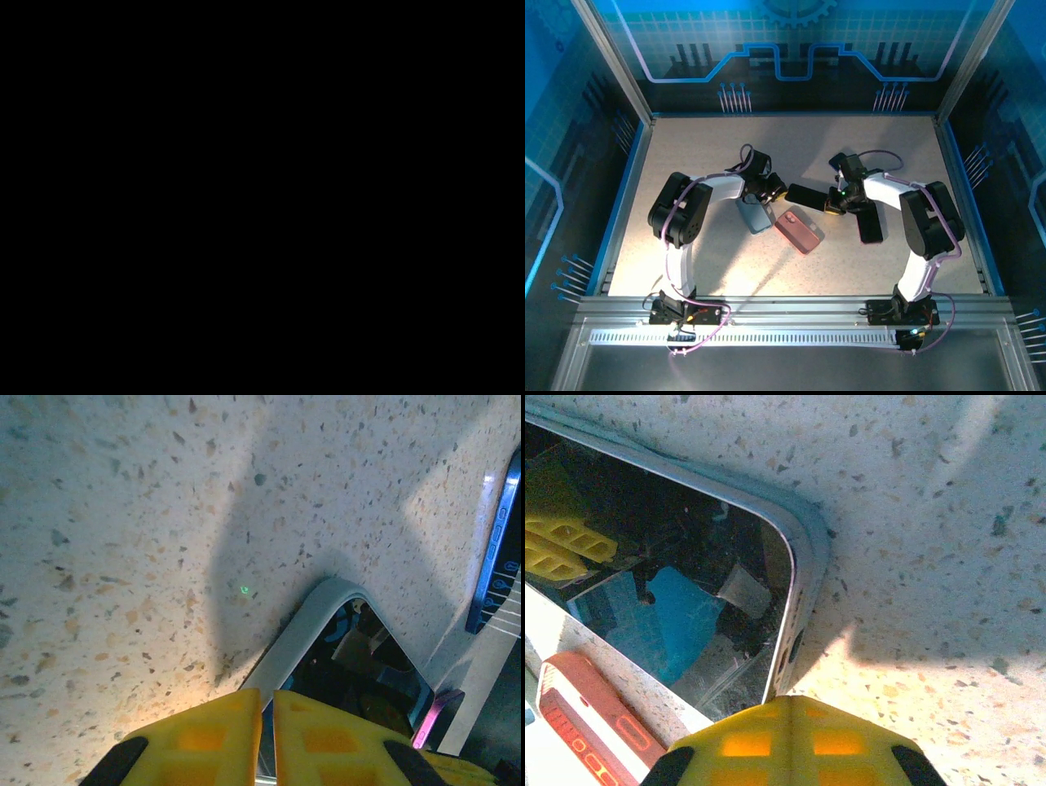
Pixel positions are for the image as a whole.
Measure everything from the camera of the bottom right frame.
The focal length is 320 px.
Please give distance of point column 748, row 743 from the phone at column 671, row 582. Measure in centimeters.
Answer: Approximately 5.0 centimetres.
What distance is the phone at column 671, row 582 from the camera at, in centimeters?
Answer: Approximately 9.5 centimetres.
Give me the depth of point column 925, row 682. Measure in centimeters.
Answer: Approximately 8.1 centimetres.
